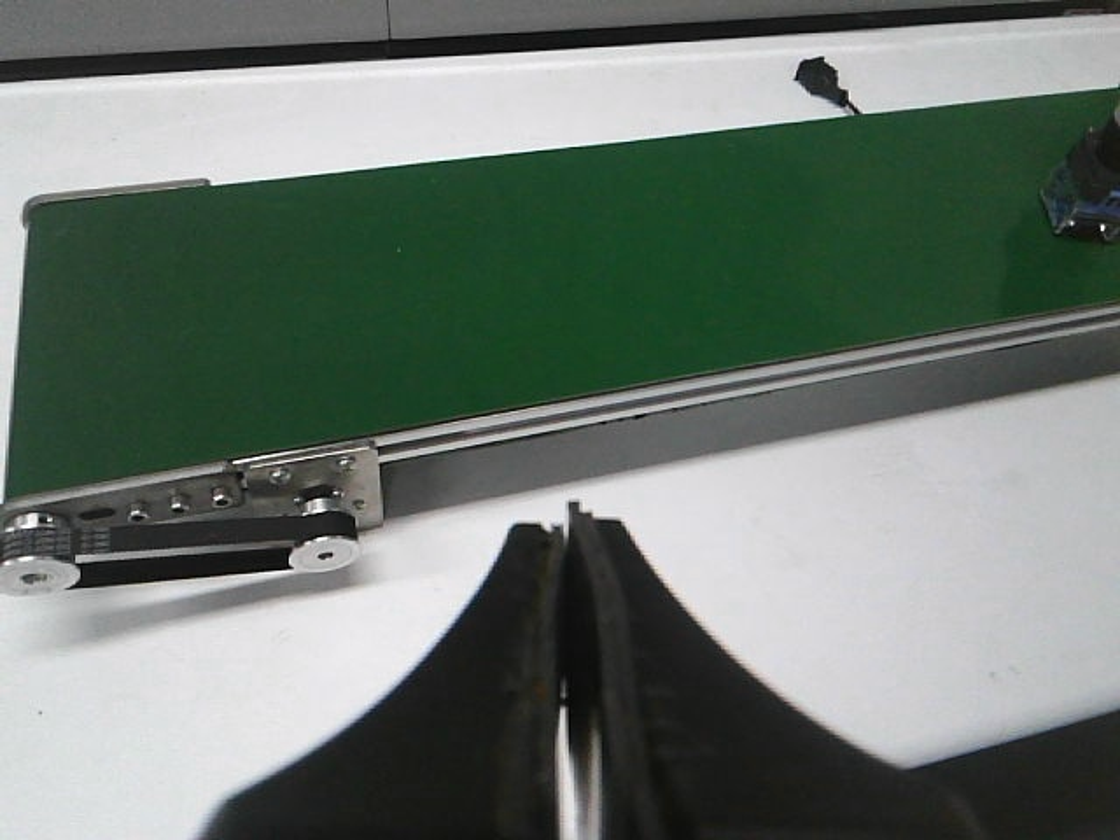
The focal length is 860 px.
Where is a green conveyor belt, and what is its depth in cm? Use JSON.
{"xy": [242, 319], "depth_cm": 36.0}
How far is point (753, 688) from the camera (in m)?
0.08
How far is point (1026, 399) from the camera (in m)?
0.46
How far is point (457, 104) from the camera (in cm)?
56.1
